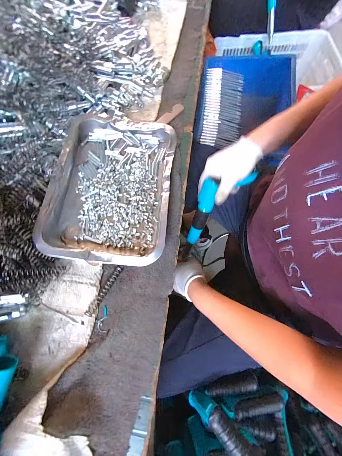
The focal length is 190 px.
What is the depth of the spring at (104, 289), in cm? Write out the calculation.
Endpoints: (120, 266), (87, 316)
Physical size ≈ 8.5 cm
Size in the image = √((120 - 87)² + (316 - 266)²) = 60 px
Distance from the camera = focal length · physical size / size in the image = 190 · 8.5 / 60 = 26.9 cm
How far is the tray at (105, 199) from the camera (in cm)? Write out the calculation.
Endpoints: (113, 119), (96, 263)
Physical size ≈ 23.7 cm
Size in the image = √((113 - 96)² + (263 - 119)²) = 145 px
Distance from the camera = focal length · physical size / size in the image = 190 · 23.7 / 145 = 31.1 cm
